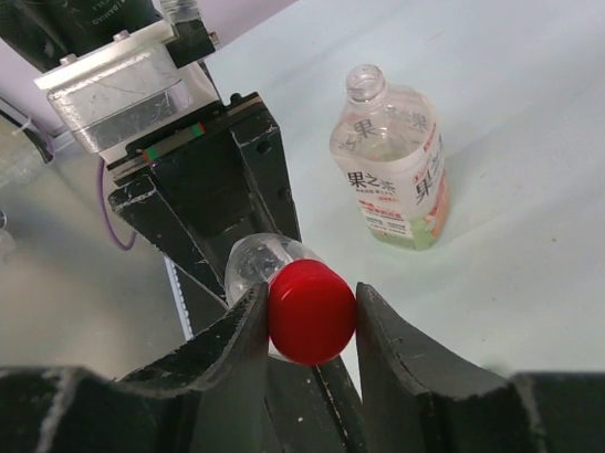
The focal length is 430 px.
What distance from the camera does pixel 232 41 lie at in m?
0.763

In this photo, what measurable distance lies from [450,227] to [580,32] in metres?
0.301

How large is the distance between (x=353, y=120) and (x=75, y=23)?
19.0 cm

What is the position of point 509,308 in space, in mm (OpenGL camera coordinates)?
(203, -81, -413)

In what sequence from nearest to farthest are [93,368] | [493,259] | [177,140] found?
[177,140], [493,259], [93,368]

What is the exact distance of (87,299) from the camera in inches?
24.40

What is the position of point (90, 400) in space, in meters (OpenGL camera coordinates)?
(-0.018, -0.014, -0.035)

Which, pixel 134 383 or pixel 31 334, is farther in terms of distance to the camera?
pixel 31 334

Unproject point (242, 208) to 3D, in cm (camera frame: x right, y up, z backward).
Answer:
(-3.7, 1.1, -27.0)

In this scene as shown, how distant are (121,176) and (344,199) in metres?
0.360

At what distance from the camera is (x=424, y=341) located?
9.0cm

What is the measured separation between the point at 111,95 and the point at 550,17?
1.956 feet

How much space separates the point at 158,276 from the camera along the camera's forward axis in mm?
590

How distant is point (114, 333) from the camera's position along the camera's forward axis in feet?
1.886

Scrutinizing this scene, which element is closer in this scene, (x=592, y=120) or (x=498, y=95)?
(x=592, y=120)

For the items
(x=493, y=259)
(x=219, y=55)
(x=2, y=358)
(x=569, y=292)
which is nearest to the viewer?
(x=569, y=292)

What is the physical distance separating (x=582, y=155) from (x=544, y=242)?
0.363ft

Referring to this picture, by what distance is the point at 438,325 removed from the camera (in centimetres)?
43.0

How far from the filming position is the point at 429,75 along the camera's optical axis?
1.887 ft

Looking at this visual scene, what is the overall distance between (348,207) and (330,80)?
218 millimetres

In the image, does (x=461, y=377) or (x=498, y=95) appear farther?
(x=498, y=95)

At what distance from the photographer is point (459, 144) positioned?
514mm

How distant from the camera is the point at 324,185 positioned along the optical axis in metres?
0.558
